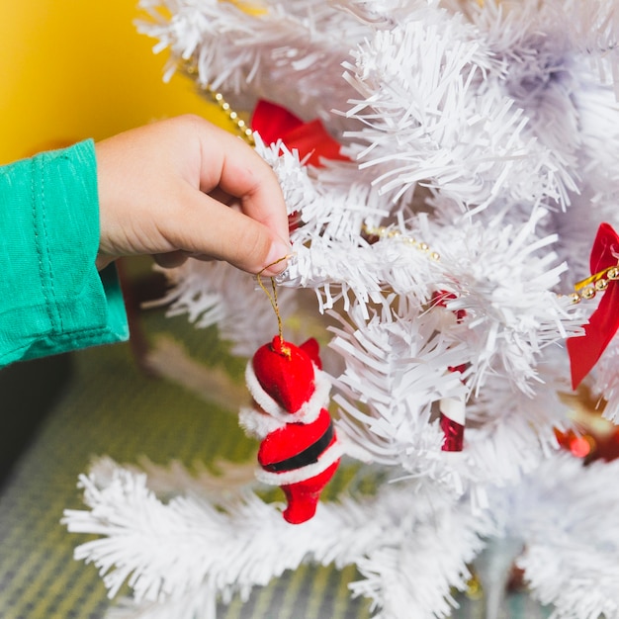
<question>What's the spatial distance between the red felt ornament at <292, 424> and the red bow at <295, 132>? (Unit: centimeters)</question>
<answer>~15.0 centimeters</answer>
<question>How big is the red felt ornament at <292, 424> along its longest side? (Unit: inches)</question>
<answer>~3.2 inches</answer>
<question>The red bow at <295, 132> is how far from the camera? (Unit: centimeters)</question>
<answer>~46.2 centimeters</answer>
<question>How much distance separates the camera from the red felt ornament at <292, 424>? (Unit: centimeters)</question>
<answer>~39.9 centimeters</answer>
